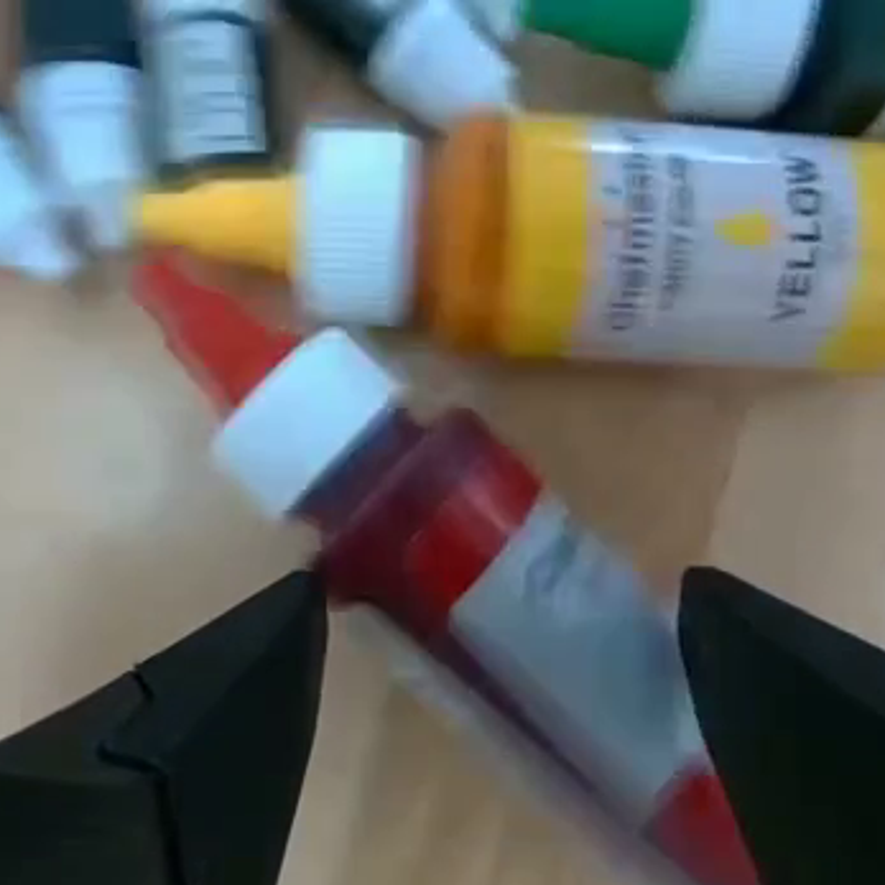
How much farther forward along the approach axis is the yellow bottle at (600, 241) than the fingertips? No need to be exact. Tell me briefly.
12 mm forward.
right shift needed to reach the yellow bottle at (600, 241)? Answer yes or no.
yes
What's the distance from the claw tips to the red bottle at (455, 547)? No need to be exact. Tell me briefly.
My estimate: 12 mm.
